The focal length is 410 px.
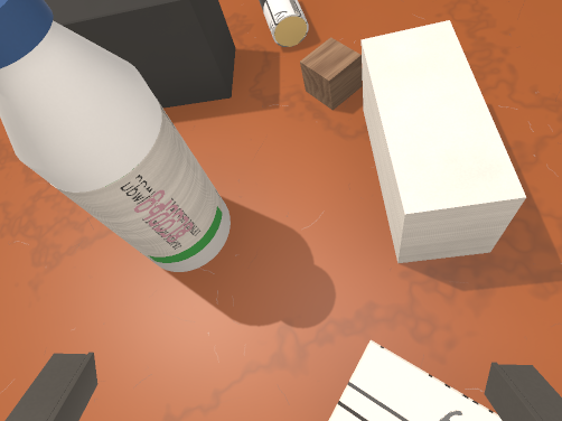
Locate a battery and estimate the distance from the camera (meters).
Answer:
[282,11], 0.273 meters

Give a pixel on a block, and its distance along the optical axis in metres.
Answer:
(436,146), 0.169 metres

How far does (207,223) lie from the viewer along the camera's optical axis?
20.5 cm

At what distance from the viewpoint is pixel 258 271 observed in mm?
218

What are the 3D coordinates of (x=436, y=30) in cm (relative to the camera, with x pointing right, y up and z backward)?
(7.5, 8.7, -19.8)

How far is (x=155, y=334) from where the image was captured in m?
0.213

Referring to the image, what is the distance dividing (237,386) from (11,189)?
0.717 ft

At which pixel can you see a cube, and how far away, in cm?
[331, 73], 23.8 cm

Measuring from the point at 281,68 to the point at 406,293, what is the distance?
17.4 centimetres

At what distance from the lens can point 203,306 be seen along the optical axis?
215 mm

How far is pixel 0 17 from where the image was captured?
3.96 inches

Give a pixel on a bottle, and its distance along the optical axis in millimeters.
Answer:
(83, 119), 127 millimeters

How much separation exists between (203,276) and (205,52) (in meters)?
0.135

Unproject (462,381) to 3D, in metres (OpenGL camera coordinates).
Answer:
(0.076, -0.071, -0.178)

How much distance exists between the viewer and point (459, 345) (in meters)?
0.184

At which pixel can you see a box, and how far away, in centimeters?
(155, 22), 22.5 centimeters

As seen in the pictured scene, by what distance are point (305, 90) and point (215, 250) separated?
124 millimetres

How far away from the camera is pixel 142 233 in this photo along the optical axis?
180mm

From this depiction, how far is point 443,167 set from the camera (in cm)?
16.4
